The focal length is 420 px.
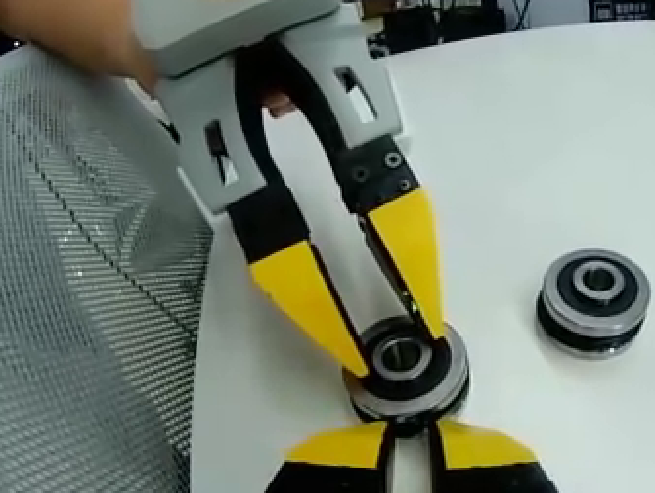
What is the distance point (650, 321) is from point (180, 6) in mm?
194

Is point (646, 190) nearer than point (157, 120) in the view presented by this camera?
Yes

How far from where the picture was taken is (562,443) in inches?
4.07

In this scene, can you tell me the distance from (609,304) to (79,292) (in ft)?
0.751

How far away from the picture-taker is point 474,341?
0.484 feet

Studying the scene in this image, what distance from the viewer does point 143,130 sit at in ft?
0.920

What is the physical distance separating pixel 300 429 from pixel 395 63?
49.9cm

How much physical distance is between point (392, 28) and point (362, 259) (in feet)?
10.193

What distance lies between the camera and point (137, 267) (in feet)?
0.722

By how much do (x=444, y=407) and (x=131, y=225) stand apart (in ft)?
0.664

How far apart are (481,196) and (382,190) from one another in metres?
0.113

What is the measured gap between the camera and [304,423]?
142mm

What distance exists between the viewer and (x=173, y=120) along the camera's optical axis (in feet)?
0.446

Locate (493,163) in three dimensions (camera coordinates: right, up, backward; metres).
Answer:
(0.105, 0.053, -0.244)

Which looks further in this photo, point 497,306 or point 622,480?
point 497,306

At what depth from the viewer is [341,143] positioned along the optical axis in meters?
0.137

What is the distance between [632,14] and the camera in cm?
140.0

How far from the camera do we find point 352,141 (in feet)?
0.441

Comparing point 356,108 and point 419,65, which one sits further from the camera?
point 419,65

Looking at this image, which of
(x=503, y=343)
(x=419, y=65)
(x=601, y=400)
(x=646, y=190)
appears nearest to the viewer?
(x=601, y=400)

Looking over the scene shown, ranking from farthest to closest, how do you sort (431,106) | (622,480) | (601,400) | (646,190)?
(431,106) > (646,190) > (601,400) > (622,480)

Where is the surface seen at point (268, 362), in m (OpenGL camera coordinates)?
(-0.026, -0.049, -0.171)

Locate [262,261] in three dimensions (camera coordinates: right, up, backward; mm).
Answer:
(-20, -5, -129)
